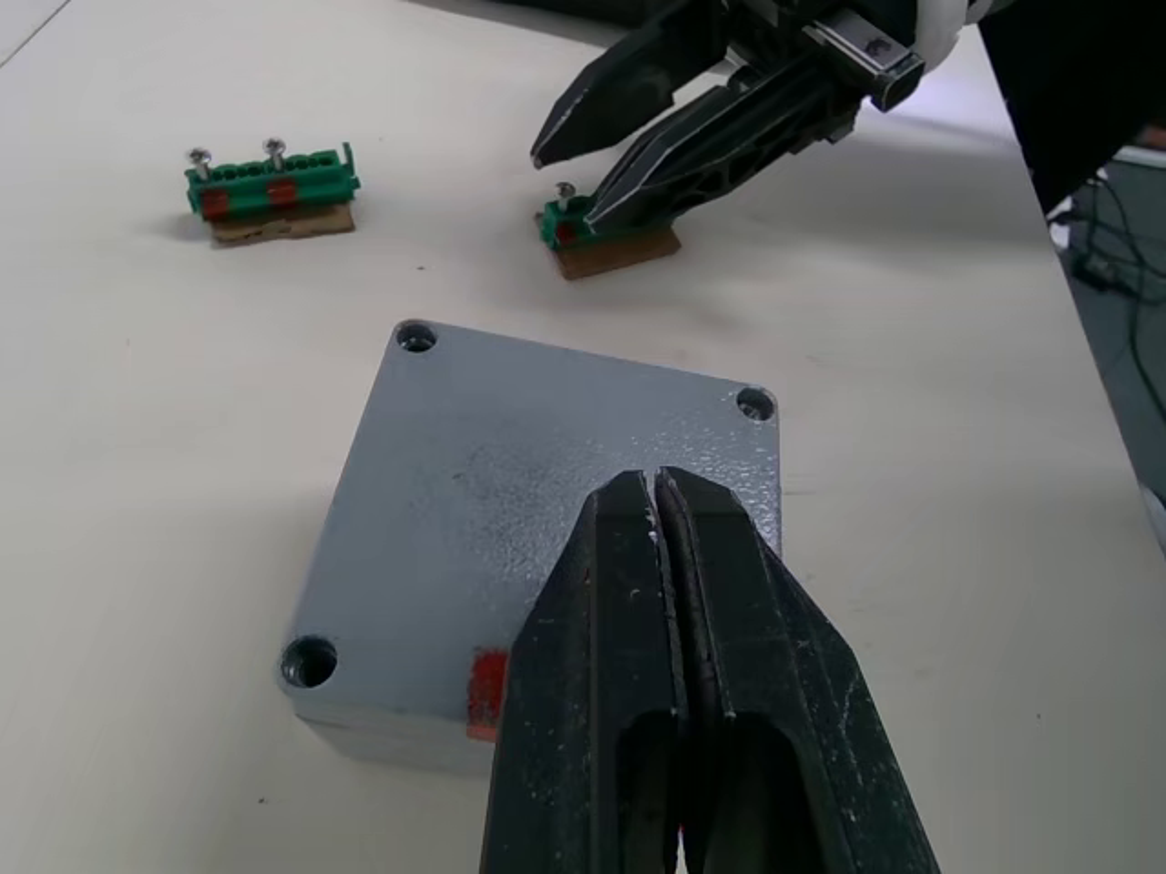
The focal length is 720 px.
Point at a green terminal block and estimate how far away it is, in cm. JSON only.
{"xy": [252, 190], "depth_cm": 20.7}
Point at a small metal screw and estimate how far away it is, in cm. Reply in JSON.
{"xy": [274, 146], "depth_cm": 20.5}
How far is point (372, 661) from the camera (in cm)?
10.5
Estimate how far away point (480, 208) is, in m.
0.242
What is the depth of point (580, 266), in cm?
22.4
